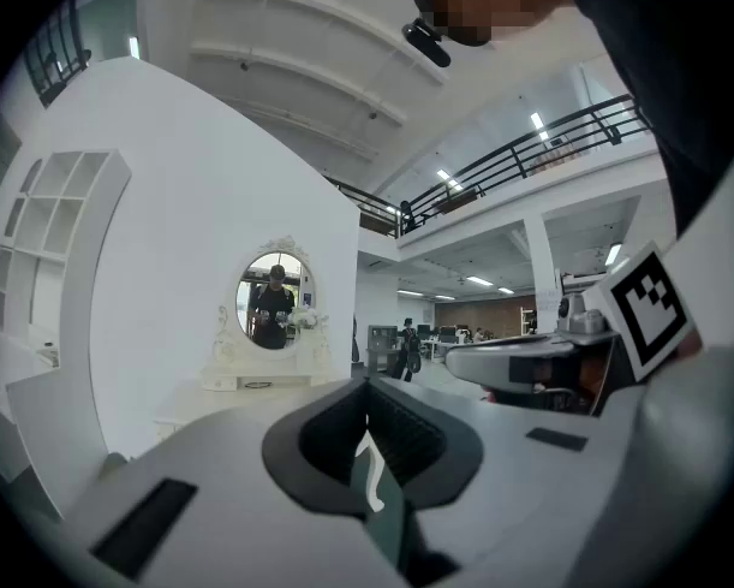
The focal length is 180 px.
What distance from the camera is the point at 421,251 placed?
9.586ft

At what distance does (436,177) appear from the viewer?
4.561 metres

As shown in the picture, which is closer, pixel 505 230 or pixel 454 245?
pixel 505 230

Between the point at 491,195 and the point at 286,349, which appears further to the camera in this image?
the point at 491,195

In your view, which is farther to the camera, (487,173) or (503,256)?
(503,256)

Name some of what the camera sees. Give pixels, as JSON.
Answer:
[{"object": "railed mezzanine", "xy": [524, 161]}]

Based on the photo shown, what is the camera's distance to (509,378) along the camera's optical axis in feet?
0.293

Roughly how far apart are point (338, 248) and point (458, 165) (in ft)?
17.235

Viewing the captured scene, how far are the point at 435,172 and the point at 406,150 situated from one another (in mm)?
1392

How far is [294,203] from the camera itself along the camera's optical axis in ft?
3.441

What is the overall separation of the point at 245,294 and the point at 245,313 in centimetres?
10.3

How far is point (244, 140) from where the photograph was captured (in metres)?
0.886

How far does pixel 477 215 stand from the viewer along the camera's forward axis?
77.34 inches

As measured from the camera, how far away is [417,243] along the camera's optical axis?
2.977 metres

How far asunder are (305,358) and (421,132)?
4779 mm

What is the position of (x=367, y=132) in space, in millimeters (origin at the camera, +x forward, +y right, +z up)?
(3823, 2, 4237)

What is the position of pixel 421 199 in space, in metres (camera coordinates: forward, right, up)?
(3.187, 1.046, 1.836)

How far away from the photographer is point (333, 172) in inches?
191.80
